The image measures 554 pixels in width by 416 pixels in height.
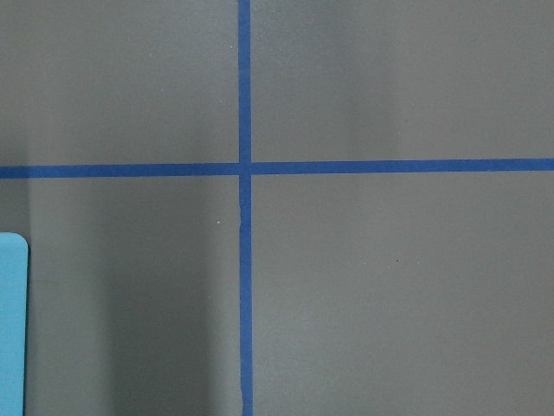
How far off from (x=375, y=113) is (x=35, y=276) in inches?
12.36

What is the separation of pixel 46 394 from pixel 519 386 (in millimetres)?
403

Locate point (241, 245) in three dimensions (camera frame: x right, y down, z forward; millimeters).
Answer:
(-30, 33, 335)

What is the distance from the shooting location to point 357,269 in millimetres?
339

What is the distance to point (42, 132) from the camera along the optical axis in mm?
327

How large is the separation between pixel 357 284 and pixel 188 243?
0.481 feet

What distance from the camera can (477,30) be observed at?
0.338m

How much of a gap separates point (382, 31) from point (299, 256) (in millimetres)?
202

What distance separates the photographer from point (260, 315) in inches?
13.25

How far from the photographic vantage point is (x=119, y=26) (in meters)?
0.327

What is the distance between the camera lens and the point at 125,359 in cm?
33.3

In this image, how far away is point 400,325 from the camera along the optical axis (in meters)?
0.341

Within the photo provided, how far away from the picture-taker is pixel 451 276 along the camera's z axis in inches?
13.45

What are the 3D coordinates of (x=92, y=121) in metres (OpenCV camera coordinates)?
(-0.152, -0.070, 0.329)

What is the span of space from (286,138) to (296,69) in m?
0.058

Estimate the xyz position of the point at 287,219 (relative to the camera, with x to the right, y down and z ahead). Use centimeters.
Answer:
(0.9, 1.1, 33.6)

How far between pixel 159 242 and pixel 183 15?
0.189 metres

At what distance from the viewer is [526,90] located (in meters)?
0.341
